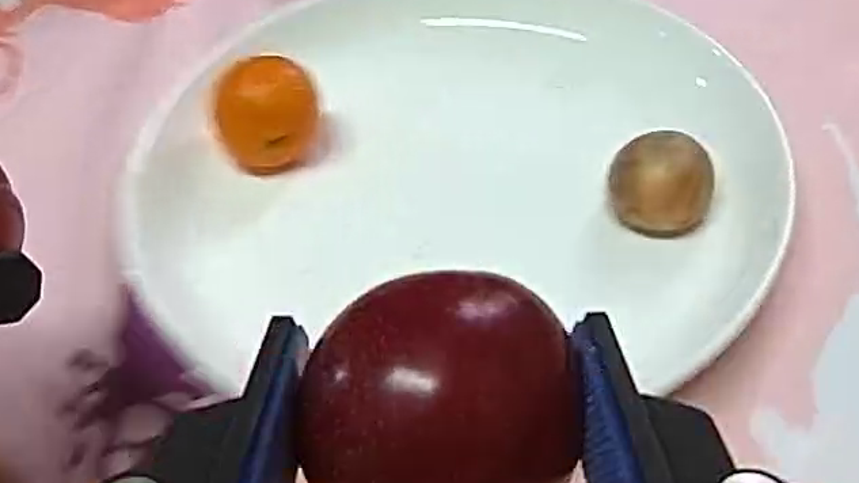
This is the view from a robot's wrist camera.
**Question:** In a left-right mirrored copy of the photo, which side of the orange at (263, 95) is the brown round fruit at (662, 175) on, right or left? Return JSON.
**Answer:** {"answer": "left"}

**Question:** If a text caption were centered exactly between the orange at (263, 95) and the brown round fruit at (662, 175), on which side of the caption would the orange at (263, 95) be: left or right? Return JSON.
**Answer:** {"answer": "left"}

